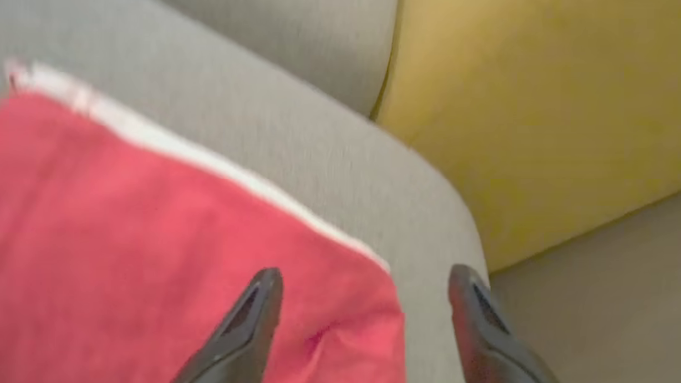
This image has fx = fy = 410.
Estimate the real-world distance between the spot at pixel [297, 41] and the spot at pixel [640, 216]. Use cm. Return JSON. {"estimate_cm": 44.2}
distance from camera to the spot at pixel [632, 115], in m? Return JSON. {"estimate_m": 0.366}
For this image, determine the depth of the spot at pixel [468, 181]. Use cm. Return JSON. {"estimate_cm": 45.4}
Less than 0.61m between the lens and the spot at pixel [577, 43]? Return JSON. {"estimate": true}
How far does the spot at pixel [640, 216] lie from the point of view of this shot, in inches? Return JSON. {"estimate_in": 18.7}
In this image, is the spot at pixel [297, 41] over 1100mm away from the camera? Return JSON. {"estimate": false}
